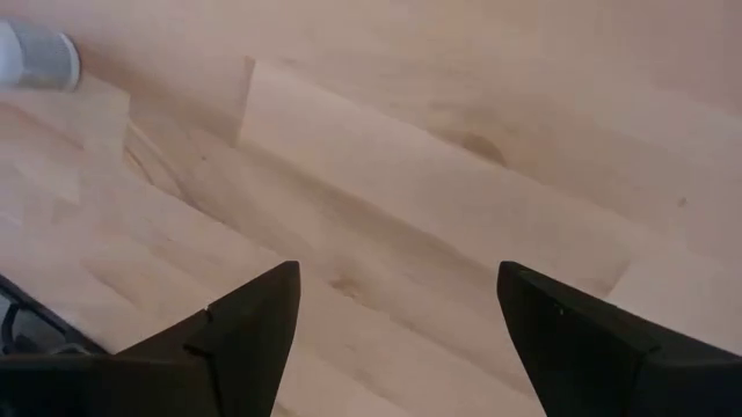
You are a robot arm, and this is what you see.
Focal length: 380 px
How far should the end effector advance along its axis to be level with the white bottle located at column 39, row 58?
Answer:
~13.2 cm
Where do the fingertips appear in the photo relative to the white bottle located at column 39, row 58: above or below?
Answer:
below
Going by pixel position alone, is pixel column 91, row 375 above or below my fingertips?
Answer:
below
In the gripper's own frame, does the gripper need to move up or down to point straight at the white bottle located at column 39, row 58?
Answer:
up
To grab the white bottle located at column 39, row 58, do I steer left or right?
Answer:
left
